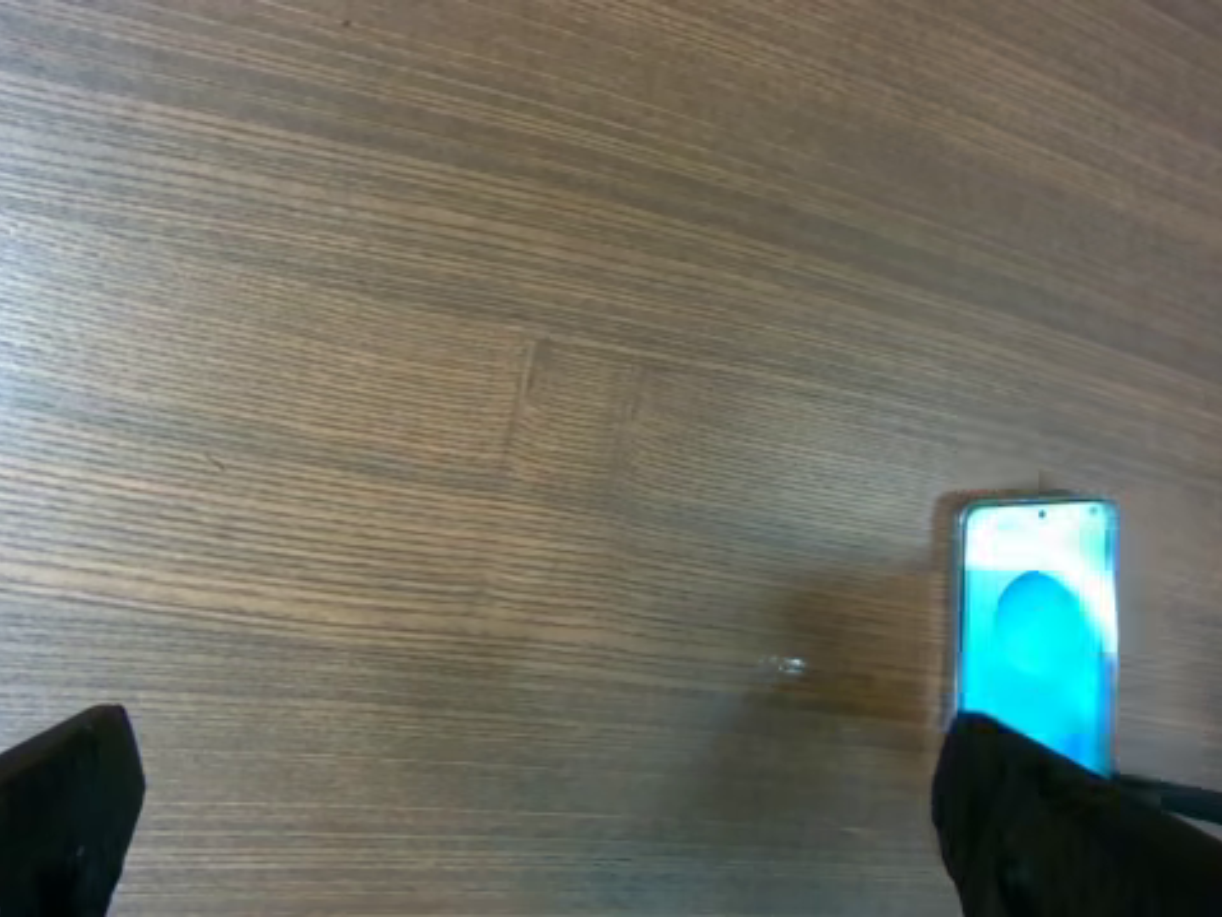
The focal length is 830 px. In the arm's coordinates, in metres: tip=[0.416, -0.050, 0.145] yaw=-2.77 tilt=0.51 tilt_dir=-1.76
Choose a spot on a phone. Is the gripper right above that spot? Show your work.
Phone: at (1034, 584)
Spot straight below the gripper: (394, 556)
Error right in the image ≈ 0.238 m
Error up in the image ≈ -0.018 m
Image right, in the arm's axes = (cos(yaw), sin(yaw)) = (cos(-2.77), sin(-2.77)) = (-0.932, -0.363)
Image up, in the arm's axes = (-sin(yaw), cos(yaw)) = (0.363, -0.932)
Move = error right × image right + error up × image up = 0.238 × (-0.932, -0.363) + (-0.018) × (0.363, -0.932) = (-0.228, -0.070) m
Goal = tip + move = (0.416, -0.050) + (-0.228, -0.070) = (0.188, -0.120) m
Distance to move = √((-0.228)² + (-0.070)²) = 0.239 m
Lined up (within 0.02 m)? 0.239 ≥ 0.02, so no
